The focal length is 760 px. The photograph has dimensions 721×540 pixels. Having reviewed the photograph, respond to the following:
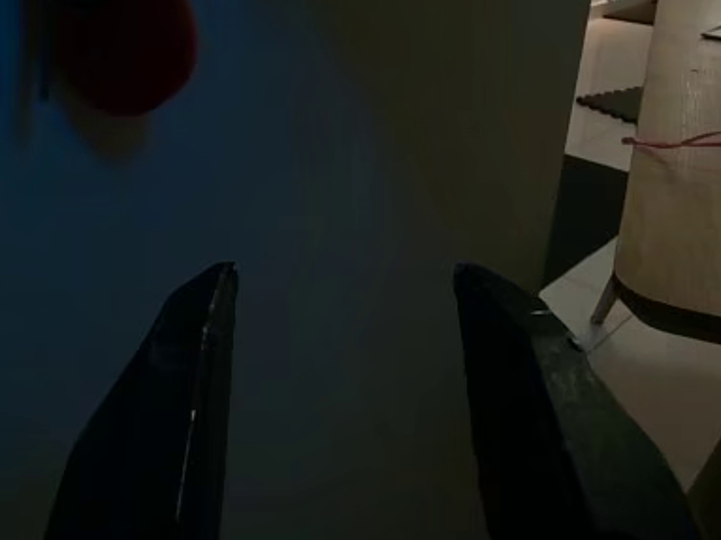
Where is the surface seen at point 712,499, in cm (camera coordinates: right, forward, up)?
(27.4, 64.0, -17.8)

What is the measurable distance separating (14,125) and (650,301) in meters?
0.375

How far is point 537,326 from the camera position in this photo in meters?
0.089

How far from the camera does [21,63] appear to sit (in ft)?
0.505

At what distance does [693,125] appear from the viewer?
2.325ft

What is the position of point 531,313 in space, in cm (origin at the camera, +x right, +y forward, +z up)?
(2.0, 9.3, -0.5)

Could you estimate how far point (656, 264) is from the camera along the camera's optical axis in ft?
1.565

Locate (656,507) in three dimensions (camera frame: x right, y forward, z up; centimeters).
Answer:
(2.6, 7.1, -2.0)

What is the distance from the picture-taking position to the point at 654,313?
453mm

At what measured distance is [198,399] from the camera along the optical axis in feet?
0.261

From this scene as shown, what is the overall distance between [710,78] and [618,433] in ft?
2.823

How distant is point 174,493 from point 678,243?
48.2cm

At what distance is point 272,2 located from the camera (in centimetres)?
20.7

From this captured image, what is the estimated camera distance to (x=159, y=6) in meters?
0.148

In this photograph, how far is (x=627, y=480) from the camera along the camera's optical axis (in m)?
0.073
